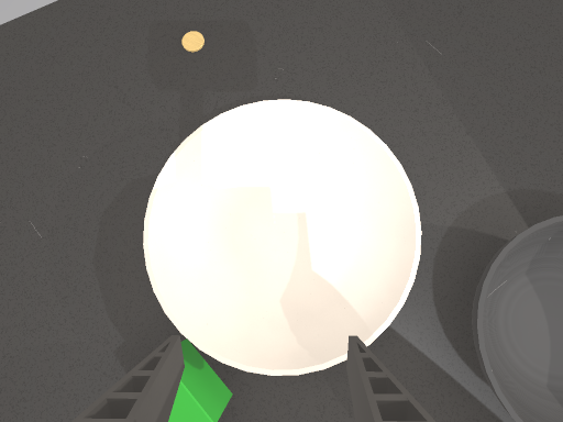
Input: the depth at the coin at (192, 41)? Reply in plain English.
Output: The distance between the lens and the coin at (192, 41) is 27.2 centimeters.
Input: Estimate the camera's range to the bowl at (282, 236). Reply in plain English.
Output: The z-distance from the camera to the bowl at (282, 236) is 23.5 centimeters.
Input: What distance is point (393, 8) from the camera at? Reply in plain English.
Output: The camera is separated from point (393, 8) by 27.1 centimeters.
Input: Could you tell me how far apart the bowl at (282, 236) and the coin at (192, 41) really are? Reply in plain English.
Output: Between the bowl at (282, 236) and the coin at (192, 41), the distance is 17.8 centimeters.
